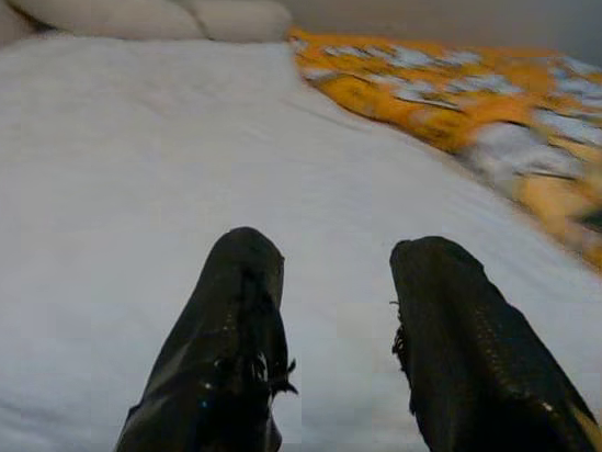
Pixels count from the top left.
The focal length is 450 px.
**From the camera's point of view, which is nearer: the spot at (65,226) or the spot at (499,192)?**
the spot at (65,226)

**The spot at (65,226) is how far from the spot at (379,417) in mm?**
357 mm

**what is distance of the spot at (29,403) to the camera
Answer in mm.**
322 mm

**I want to know how far the spot at (551,369) is from the spot at (29,403). Answer in mm.**
360 mm

**Find the depth of the spot at (379,417). Answer in mm.**
334 mm

**What depth does the camera see the spot at (486,232) at in mm?**
504 mm

